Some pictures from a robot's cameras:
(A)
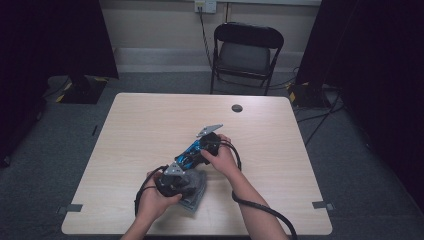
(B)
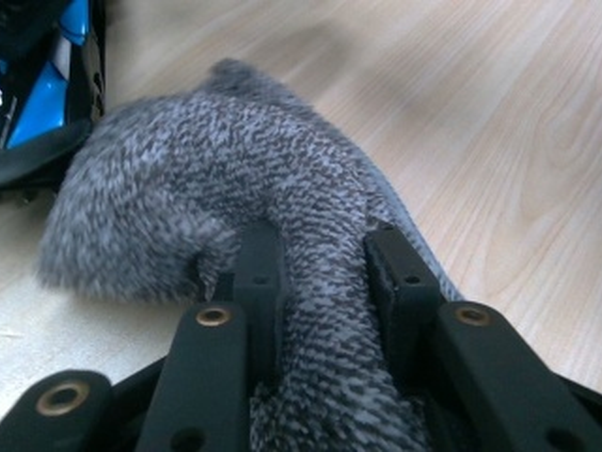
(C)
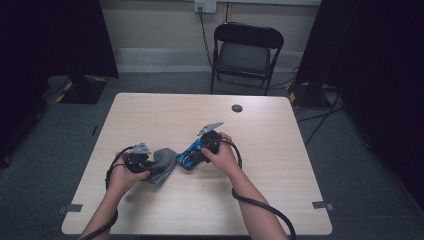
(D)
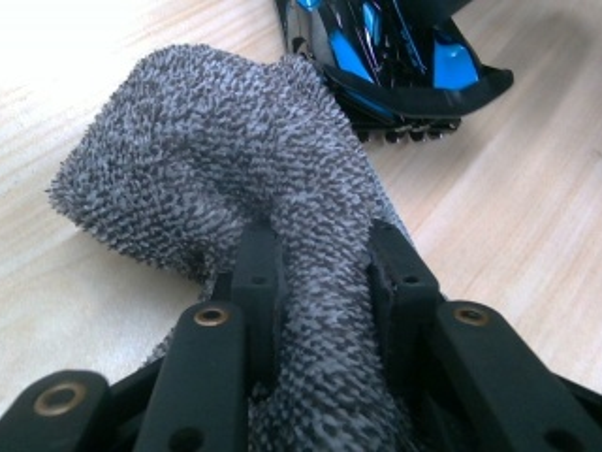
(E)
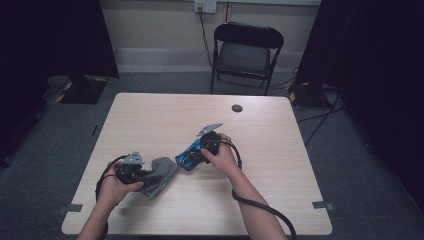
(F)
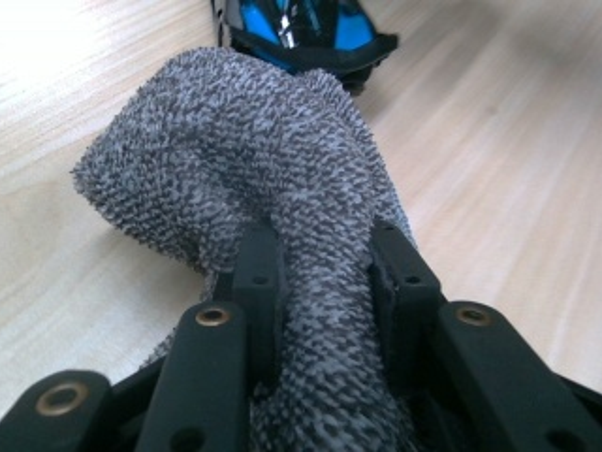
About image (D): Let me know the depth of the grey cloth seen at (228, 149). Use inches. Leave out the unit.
3.3
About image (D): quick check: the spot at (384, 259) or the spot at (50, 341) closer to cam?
spot at (384, 259)
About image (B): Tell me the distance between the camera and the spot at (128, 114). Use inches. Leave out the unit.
3.7
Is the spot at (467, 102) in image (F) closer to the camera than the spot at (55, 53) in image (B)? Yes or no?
no
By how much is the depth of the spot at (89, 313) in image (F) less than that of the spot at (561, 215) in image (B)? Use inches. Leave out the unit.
2.5
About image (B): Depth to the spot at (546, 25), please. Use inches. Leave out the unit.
9.9
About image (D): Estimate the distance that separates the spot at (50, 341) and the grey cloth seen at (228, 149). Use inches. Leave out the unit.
2.9
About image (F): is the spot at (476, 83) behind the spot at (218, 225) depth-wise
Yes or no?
yes
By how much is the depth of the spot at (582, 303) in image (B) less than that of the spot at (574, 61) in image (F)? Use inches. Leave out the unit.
3.1
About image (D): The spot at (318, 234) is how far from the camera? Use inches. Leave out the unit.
3.1
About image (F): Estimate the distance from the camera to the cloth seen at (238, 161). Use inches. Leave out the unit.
3.3
